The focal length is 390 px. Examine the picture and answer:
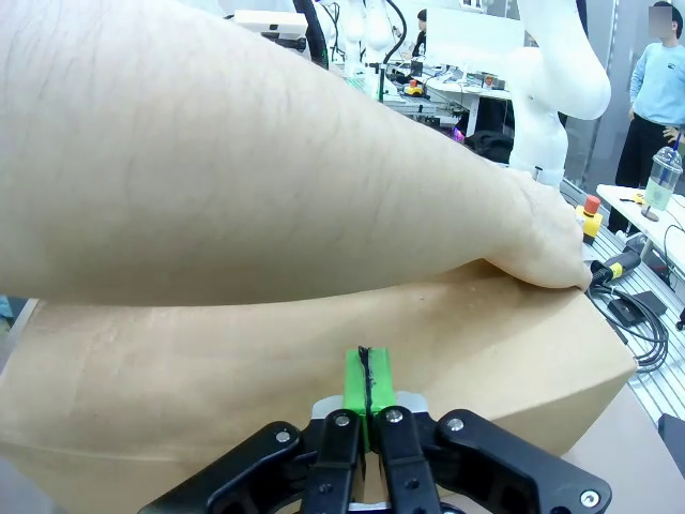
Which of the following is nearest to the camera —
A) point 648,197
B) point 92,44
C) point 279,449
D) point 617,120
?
point 92,44

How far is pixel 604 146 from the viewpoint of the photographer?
2773 mm

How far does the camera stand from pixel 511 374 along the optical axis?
171mm

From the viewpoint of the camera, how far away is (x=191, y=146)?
82 mm

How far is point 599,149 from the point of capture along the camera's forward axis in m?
2.82

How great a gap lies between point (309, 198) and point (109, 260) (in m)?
0.06

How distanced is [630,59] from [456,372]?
3.71 m

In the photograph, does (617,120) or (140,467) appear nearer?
(140,467)

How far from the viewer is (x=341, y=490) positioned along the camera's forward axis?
76 mm

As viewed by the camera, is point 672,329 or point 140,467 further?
point 672,329

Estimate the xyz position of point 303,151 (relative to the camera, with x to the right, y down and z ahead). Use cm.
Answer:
(-1.0, -2.9, 9.9)

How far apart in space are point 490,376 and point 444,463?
0.09 metres

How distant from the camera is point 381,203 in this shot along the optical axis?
11.9cm

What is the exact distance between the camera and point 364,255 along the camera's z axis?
0.13 meters

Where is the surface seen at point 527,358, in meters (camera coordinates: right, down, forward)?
(0.096, 0.050, 0.179)

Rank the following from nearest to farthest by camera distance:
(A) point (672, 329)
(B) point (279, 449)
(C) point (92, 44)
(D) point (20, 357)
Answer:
(C) point (92, 44)
(B) point (279, 449)
(D) point (20, 357)
(A) point (672, 329)

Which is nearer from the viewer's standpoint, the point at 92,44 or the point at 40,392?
the point at 92,44

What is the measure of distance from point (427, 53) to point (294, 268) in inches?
92.44

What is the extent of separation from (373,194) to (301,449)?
0.08 metres

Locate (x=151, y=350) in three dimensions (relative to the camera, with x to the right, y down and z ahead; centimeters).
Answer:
(-9.2, 4.3, 17.0)

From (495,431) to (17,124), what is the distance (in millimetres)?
140

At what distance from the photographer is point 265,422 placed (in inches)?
5.55

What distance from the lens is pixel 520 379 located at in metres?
0.17
